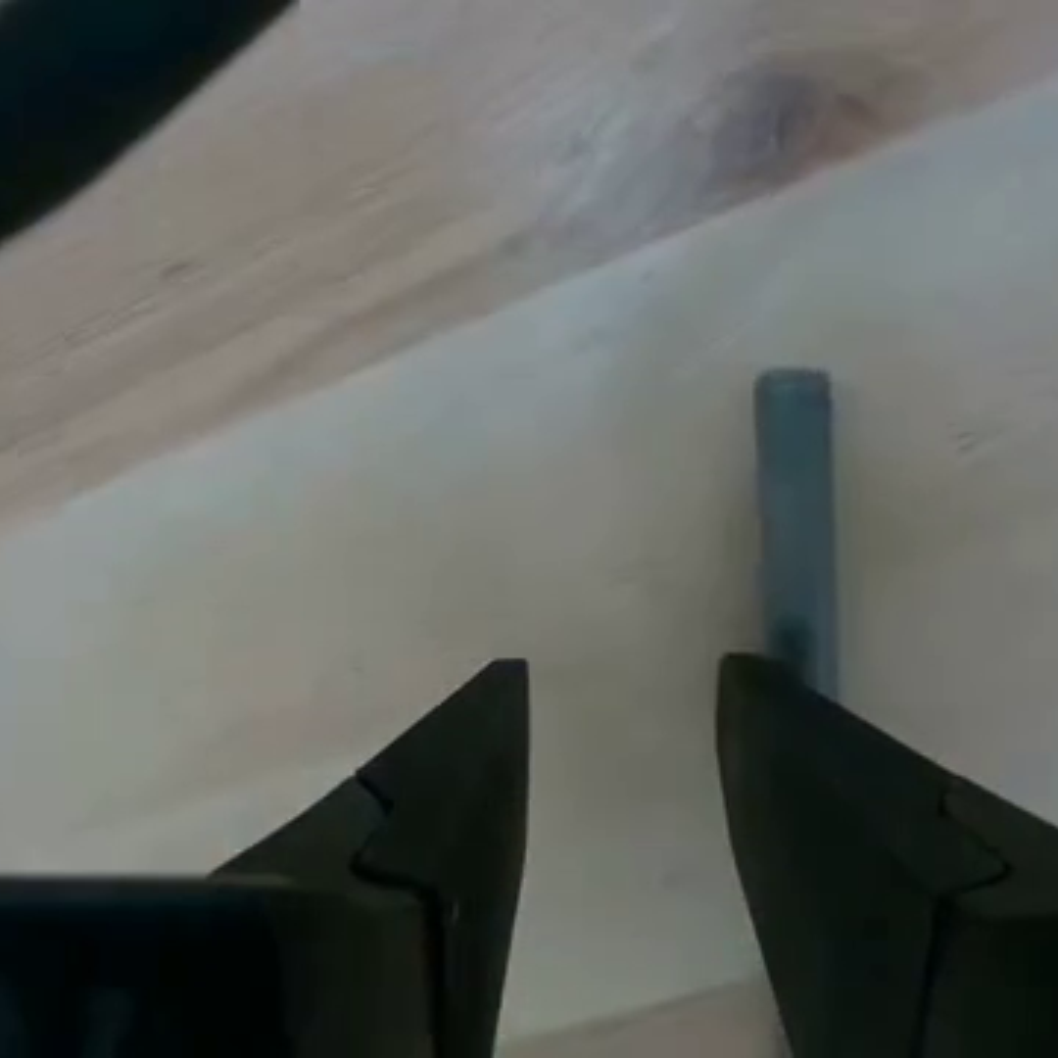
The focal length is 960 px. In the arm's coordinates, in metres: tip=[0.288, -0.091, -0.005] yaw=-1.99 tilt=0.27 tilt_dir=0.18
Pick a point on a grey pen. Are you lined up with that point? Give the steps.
Grey pen: at (797, 530)
Where the gripper would land: (634, 687)
Gap right in the image ≈ 0.019 m
Gap up in the image ≈ 0.021 m
Image right, in the arm's axes = (cos(yaw), sin(yaw)) = (cos(-1.99), sin(-1.99)) = (-0.407, -0.913)
Image up, in the arm's axes = (-sin(yaw), cos(yaw)) = (0.913, -0.407)
Move = gap right * image right + gap up * image up = 0.019 * (-0.407, -0.913) + 0.021 * (0.913, -0.407) = (0.011, -0.026) m
New position = tip + move = (0.288, -0.091) + (0.011, -0.026) = (0.299, -0.117) m
Length of the move = sqrt(0.011^2 + (-0.026)^2) = 0.028 m
Lined up (within 0.02 m)? 0.028 >= 0.02, so no
